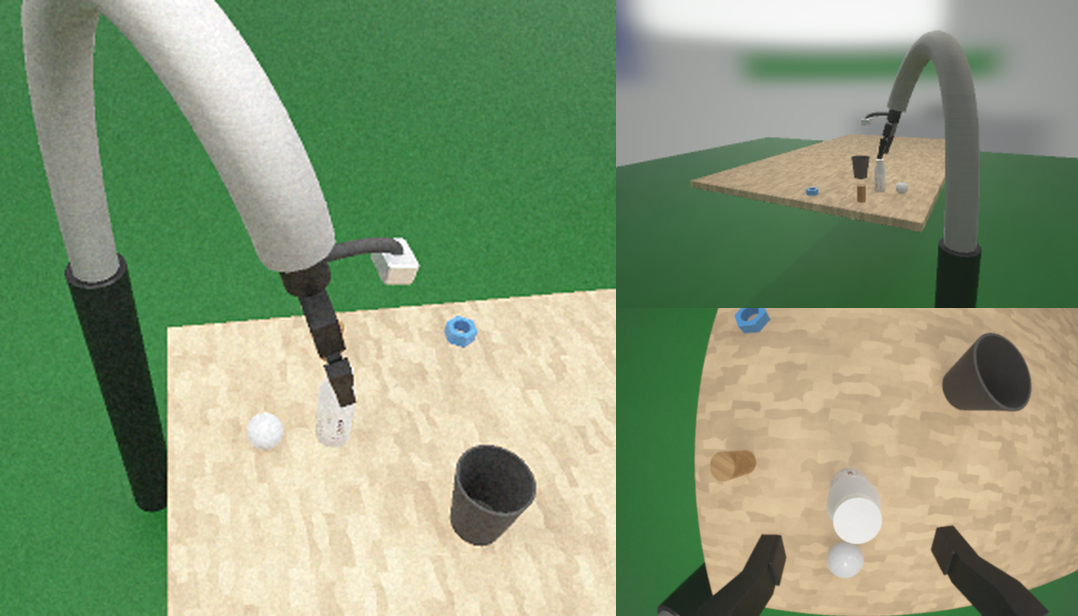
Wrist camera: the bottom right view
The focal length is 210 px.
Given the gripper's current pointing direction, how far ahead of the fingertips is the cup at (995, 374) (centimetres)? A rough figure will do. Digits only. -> 12
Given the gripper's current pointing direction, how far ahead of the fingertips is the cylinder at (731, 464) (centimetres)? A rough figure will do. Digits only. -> 9
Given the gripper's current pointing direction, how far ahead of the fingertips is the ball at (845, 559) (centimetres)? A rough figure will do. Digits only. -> 7
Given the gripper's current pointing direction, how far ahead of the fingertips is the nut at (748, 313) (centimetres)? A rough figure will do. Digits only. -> 18
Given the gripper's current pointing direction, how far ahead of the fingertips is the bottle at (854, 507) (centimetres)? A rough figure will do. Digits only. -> 2
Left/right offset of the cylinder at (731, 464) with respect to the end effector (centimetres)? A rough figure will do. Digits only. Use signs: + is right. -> -11
